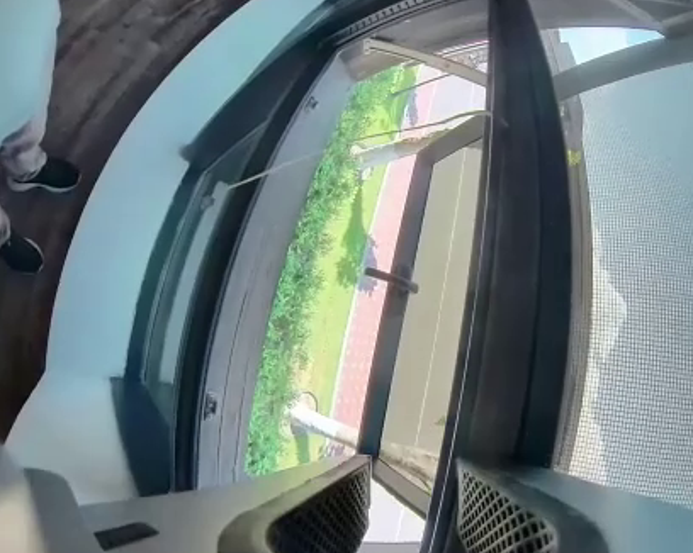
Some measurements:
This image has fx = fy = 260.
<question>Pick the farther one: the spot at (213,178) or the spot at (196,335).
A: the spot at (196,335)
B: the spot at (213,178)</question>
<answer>B</answer>
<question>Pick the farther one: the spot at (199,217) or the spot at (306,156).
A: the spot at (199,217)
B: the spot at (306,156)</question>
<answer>A</answer>
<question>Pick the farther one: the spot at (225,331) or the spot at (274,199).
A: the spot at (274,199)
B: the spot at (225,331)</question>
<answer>A</answer>
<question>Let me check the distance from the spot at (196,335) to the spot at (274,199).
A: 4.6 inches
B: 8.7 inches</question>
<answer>B</answer>
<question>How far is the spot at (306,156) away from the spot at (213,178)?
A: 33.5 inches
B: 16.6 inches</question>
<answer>A</answer>
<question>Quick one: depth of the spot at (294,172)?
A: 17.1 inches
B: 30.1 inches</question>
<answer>A</answer>
